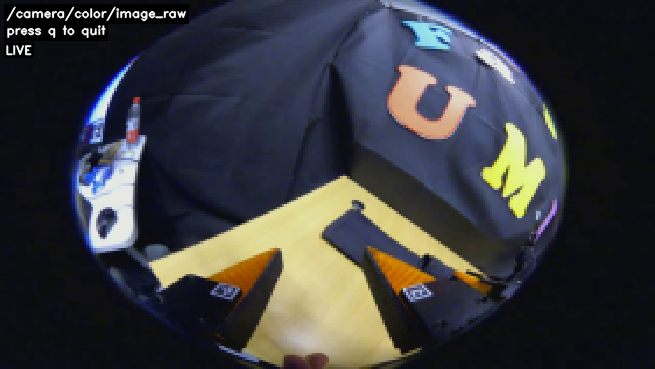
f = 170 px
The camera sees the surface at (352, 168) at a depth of 25.7 inches.
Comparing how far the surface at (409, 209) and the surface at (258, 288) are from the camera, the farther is the surface at (409, 209).
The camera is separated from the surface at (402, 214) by 23.2 inches.
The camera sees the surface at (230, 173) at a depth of 26.9 inches.
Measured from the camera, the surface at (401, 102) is 18.1 inches away.
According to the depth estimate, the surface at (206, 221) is 28.1 inches from the camera.
